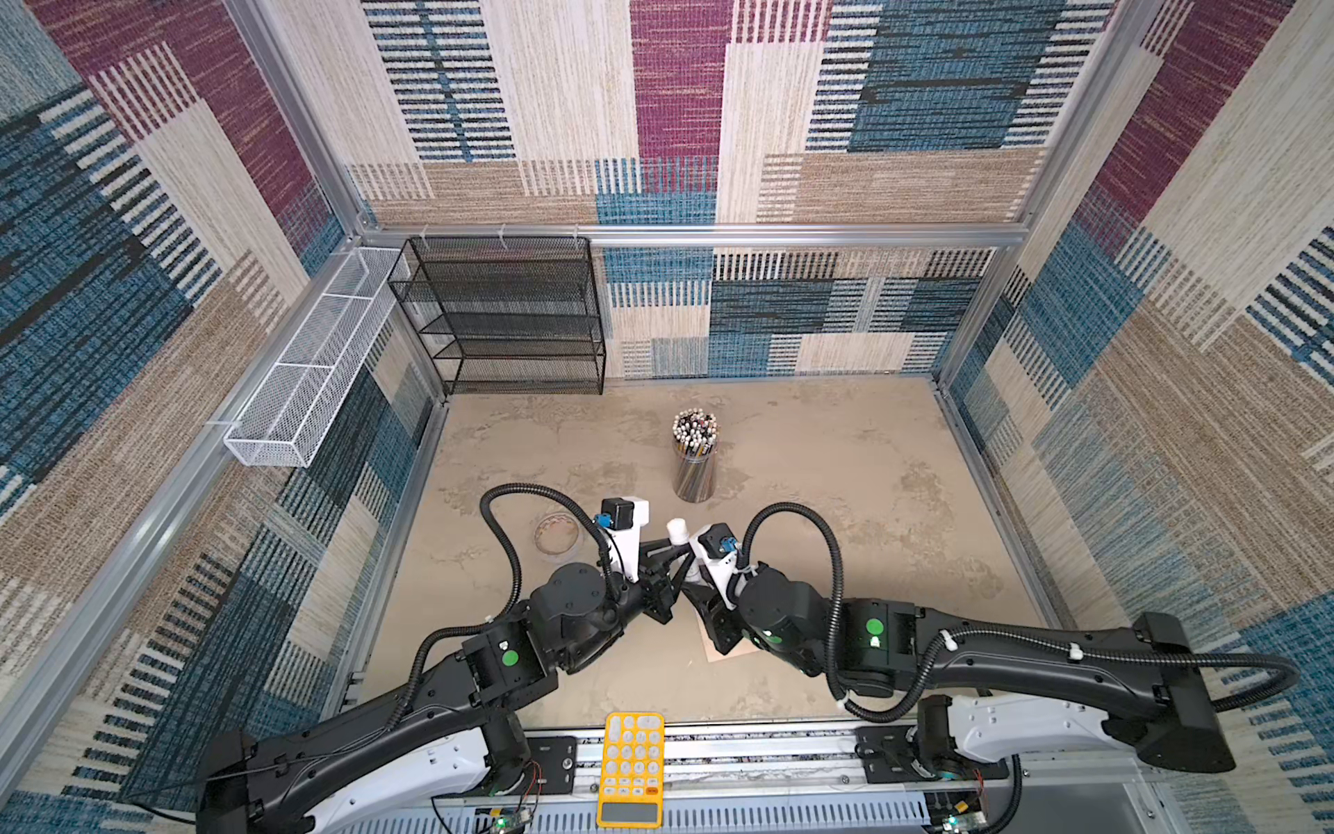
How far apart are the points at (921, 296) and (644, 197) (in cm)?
60.8
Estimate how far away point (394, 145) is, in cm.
83.9
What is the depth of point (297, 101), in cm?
76.9
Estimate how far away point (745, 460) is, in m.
1.099
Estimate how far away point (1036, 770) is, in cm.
74.0
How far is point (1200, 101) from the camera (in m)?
0.646
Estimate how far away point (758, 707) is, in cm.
80.0
